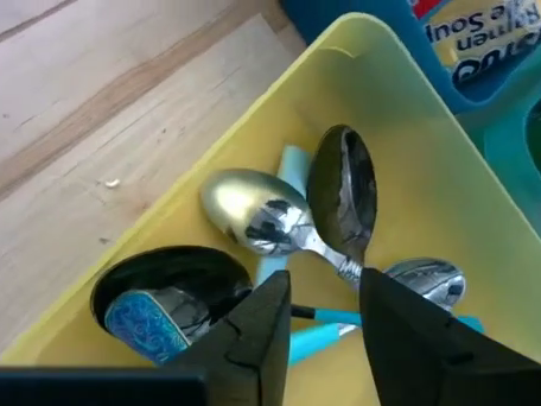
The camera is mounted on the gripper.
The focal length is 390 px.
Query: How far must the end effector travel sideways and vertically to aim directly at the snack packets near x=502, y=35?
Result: 85 millimetres right, 74 millimetres up
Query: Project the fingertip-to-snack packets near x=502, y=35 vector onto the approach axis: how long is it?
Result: approximately 94 millimetres
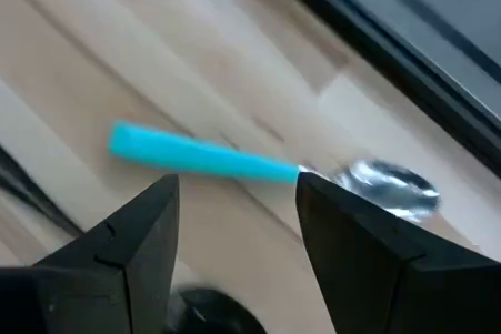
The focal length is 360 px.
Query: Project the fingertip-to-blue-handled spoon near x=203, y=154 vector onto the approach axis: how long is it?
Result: approximately 89 millimetres
